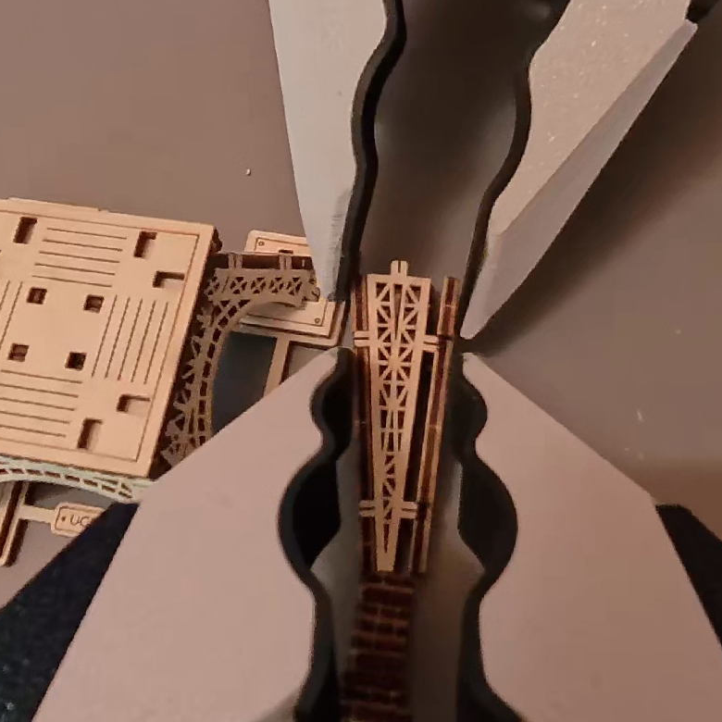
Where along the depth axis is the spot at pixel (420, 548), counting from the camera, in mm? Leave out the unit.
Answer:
145
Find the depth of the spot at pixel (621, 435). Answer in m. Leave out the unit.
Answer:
0.155
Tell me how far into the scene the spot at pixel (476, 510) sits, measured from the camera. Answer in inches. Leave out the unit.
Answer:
4.0
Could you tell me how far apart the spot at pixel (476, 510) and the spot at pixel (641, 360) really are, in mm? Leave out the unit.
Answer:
77
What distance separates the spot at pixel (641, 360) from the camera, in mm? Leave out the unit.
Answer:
161
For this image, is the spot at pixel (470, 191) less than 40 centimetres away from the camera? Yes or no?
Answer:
yes
